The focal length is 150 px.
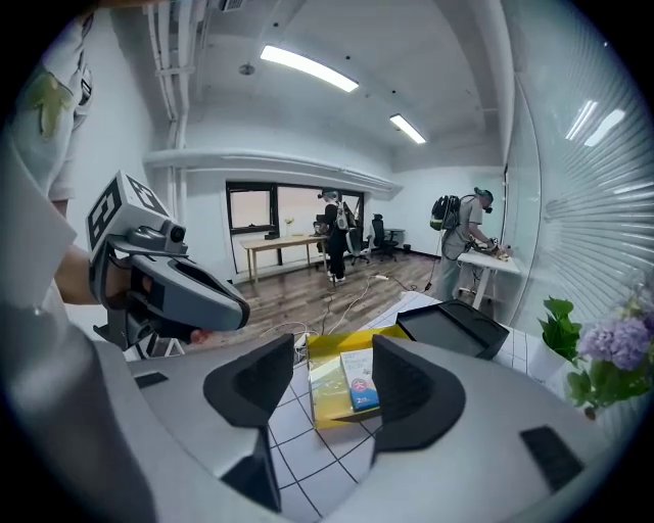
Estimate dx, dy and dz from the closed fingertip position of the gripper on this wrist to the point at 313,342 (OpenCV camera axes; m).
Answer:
(-0.033, 0.145, 0.248)

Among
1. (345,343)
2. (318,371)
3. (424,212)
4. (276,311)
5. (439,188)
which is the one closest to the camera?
(318,371)

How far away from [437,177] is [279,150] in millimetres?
3823

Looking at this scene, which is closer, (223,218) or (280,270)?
(223,218)

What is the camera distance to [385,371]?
0.079m

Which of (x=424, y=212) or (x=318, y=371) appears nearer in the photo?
(x=318, y=371)

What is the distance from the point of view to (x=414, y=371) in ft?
0.181

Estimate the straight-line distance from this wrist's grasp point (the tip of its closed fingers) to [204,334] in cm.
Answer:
11.1

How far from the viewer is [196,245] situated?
2081mm

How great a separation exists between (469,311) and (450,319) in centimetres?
8.0

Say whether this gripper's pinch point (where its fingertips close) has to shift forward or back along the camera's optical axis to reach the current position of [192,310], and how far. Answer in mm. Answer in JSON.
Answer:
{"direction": "back", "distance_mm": 19}

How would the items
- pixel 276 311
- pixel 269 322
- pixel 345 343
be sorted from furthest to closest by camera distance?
pixel 276 311, pixel 269 322, pixel 345 343

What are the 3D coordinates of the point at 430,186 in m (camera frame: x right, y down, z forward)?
(2.700, -2.028, 3.456)

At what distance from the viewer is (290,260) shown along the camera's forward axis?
11.101ft

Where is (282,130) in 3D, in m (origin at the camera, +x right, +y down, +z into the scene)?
(-0.849, -2.390, 2.230)

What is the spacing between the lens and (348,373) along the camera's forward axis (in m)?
0.275

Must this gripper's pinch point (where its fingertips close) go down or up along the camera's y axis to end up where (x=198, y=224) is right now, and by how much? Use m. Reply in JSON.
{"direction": "up", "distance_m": 0.672}

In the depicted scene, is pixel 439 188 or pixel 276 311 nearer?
pixel 276 311

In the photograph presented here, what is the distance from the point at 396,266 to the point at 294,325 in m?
2.706

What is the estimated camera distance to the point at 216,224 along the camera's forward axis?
2.222 m

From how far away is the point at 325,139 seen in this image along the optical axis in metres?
2.759

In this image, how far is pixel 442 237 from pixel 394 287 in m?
1.091

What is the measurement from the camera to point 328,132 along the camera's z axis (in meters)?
2.748

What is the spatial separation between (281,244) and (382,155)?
13.237ft

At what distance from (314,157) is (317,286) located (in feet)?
8.213

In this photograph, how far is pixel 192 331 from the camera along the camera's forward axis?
0.105 meters

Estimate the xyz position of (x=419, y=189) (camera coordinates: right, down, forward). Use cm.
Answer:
(250.8, -203.3, 372.8)
